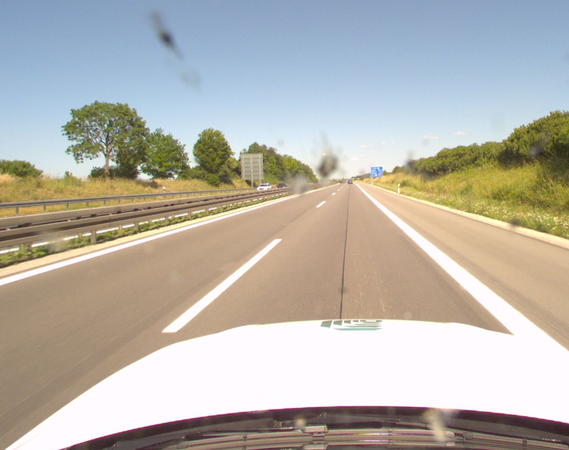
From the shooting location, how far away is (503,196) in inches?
712

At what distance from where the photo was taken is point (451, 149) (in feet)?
139

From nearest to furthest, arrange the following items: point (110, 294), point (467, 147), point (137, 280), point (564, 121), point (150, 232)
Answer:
point (110, 294) < point (137, 280) < point (150, 232) < point (564, 121) < point (467, 147)

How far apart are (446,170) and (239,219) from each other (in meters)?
27.8

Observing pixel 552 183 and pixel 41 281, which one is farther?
pixel 552 183

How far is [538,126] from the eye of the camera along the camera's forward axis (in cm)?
2216

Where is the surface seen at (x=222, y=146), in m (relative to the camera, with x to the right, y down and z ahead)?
(-10.33, -13.70, 67.74)

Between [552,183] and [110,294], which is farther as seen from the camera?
[552,183]

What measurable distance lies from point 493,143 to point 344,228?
26274mm

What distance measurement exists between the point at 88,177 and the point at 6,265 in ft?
142

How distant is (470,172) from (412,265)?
2724 centimetres

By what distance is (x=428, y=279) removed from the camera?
220 inches

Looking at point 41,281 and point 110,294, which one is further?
point 41,281

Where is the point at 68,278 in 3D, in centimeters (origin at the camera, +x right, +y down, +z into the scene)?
(-337, 79, 690)

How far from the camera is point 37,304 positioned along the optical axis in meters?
5.55

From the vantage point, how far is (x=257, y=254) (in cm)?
818

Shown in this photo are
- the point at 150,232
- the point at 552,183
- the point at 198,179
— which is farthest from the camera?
the point at 198,179

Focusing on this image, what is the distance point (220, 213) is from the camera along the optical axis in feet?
64.6

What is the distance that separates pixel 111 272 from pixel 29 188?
3040 centimetres

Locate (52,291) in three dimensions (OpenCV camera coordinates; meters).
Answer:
(-3.24, 0.88, 6.22)

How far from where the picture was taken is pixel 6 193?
98.7 ft

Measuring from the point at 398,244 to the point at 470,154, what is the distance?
29.9 m

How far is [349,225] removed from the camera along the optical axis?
1228 cm
